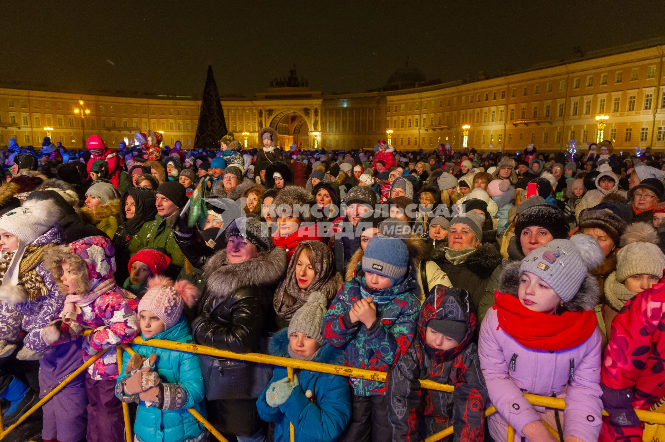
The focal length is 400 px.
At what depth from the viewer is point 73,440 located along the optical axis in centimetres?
300

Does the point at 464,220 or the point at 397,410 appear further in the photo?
the point at 464,220

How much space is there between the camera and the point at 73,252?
279 centimetres

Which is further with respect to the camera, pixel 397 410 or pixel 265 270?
pixel 265 270

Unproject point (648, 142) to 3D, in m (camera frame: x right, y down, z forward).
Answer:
(28.56, -7.07, 36.41)

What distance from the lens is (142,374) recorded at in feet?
8.22

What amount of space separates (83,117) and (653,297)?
7386 cm

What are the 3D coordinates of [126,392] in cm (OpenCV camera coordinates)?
(-129, 108, 253)

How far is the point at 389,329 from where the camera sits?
7.95ft

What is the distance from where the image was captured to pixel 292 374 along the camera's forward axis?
2.43 m

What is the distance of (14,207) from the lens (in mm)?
4754

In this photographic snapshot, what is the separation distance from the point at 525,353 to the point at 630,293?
1.06 metres

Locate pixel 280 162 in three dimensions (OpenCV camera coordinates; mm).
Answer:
(-834, -931, 6445)

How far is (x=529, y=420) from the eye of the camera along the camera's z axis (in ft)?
6.59

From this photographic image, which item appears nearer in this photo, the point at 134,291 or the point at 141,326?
the point at 141,326

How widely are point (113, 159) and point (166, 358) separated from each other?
6495mm

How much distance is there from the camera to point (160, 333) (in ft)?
8.82

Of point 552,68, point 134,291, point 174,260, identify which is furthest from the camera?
point 552,68

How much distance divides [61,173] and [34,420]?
16.3ft

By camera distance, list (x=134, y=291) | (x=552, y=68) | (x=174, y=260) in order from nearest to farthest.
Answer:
(x=134, y=291) → (x=174, y=260) → (x=552, y=68)

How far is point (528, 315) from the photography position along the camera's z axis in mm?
2072

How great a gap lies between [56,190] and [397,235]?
13.2ft

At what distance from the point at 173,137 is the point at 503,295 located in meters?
82.2
